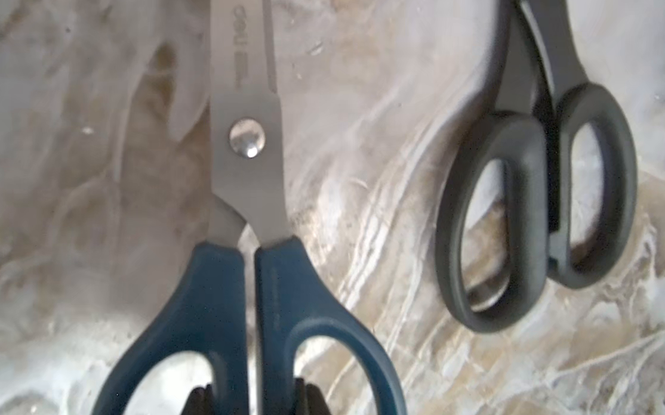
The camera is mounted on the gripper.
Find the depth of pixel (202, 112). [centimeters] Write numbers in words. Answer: nine centimetres
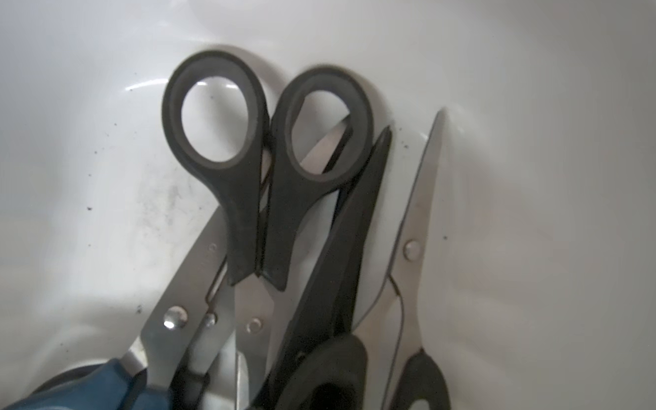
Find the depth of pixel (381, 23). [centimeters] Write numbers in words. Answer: eleven centimetres
